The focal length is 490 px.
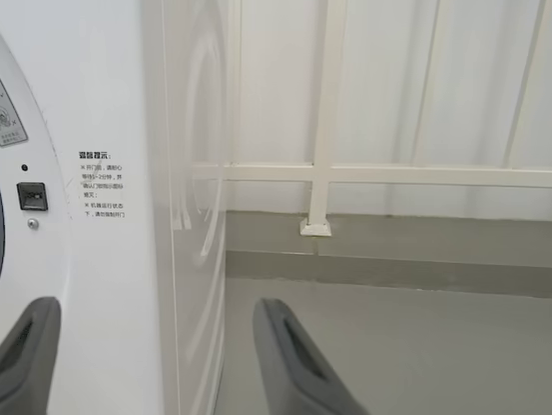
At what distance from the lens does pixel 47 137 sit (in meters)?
0.327

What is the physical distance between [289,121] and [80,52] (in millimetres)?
1120

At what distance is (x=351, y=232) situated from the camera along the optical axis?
1.369 m

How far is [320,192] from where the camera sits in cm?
133.0

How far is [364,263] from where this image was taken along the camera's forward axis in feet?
4.037

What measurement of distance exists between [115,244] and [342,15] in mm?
1016

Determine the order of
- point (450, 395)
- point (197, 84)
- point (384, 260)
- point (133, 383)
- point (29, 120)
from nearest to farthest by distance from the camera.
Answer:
point (29, 120) < point (133, 383) < point (197, 84) < point (450, 395) < point (384, 260)

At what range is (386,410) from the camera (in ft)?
2.753

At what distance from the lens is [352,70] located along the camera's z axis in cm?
137.2

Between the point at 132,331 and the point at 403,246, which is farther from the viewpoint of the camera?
the point at 403,246

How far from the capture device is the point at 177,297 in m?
0.408

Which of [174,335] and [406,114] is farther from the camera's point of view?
[406,114]

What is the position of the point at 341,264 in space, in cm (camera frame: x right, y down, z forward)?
(14.9, 13.7, 123.3)

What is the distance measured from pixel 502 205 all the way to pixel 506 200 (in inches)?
0.60

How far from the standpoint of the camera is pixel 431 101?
127.0 centimetres

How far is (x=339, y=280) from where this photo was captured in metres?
1.248

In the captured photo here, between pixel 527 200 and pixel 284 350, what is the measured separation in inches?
60.10

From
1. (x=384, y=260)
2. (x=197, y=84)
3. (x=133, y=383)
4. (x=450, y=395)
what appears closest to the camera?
(x=133, y=383)

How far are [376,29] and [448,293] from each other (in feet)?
2.134

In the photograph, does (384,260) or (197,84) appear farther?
(384,260)

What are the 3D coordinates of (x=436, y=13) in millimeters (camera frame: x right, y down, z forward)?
(329, -411, 1232)

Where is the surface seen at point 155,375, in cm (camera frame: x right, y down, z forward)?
(-9.4, 13.4, 37.4)

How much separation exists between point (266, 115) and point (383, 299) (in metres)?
0.567
